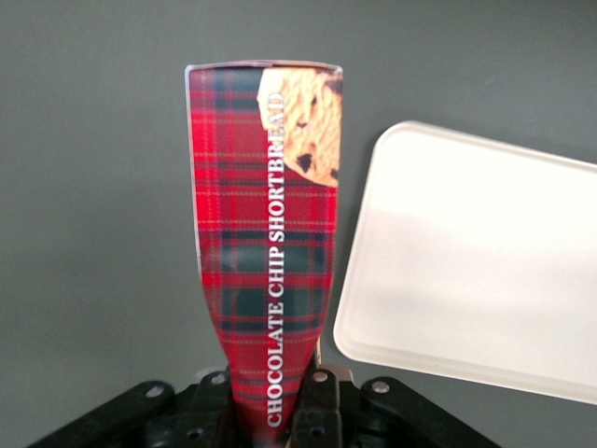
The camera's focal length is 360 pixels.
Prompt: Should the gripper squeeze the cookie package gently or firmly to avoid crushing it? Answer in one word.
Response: Gently

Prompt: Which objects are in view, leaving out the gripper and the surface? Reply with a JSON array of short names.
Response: ["red tartan shortbread box", "cream tray"]

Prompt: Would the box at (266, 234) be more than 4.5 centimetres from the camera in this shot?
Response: yes

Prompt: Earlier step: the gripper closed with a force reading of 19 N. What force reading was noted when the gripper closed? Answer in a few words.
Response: 19 N

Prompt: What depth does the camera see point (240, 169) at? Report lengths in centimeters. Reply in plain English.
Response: 9.2 centimetres, roughly.

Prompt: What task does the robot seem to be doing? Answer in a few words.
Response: Picking up or placing a box

